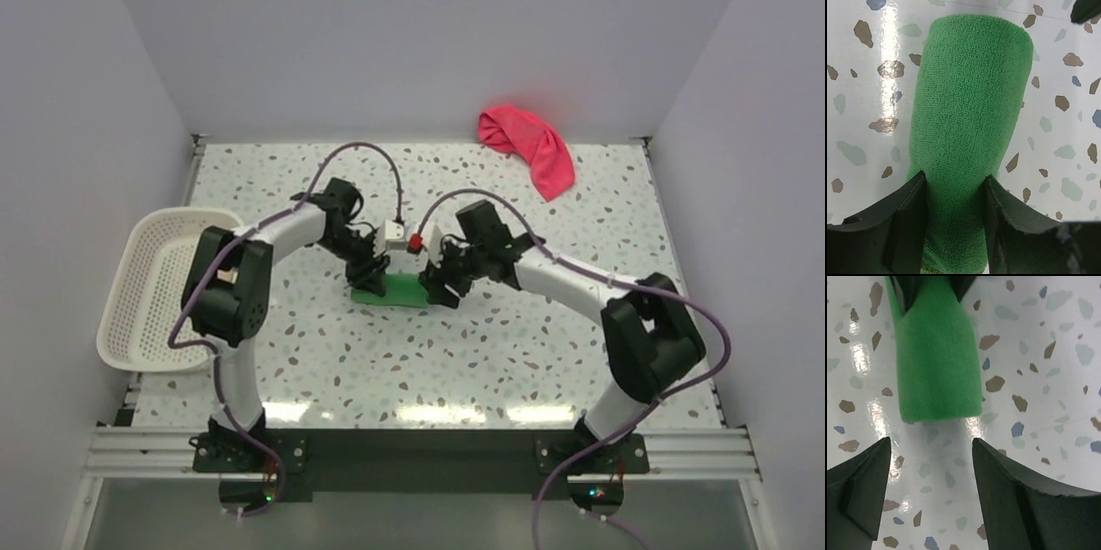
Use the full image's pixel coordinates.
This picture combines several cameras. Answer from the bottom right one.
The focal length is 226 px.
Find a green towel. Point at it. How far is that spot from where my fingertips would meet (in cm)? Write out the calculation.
Where the fingertips would meet: pixel (930, 443), depth ≈ 14.9 cm
Green towel: pixel (937, 361), depth ≈ 15.2 cm
Ahead = object depth − fingertip depth = 15.2 − 14.9 = 0.3 cm
Right of the fingertips ≈ 0.4 cm
Down from the fingertips ≈ -5.5 cm
Total distance = √(ahead² + right² + down²) = √(0.3² + 0.4² + (-5.5)²) = 5.5 cm
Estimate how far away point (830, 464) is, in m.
0.224
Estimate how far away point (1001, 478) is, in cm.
8.7
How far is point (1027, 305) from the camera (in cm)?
20.9
